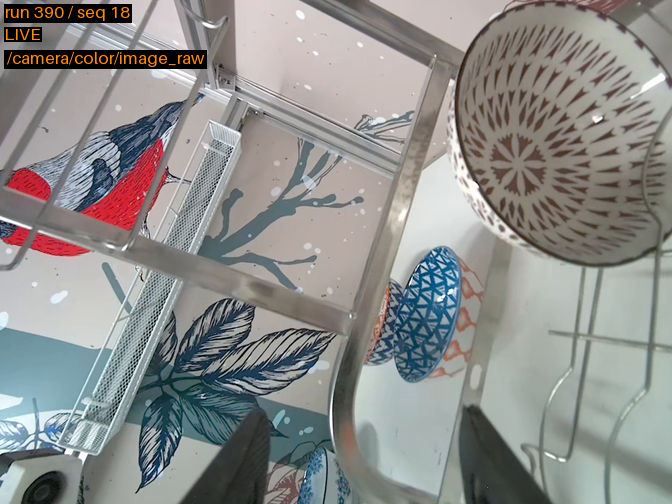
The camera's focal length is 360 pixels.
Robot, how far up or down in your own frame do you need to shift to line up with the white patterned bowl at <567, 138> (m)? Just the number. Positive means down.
-0.037

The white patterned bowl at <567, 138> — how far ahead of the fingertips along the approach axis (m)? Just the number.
0.130

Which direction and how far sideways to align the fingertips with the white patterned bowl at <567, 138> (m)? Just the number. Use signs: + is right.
0.113

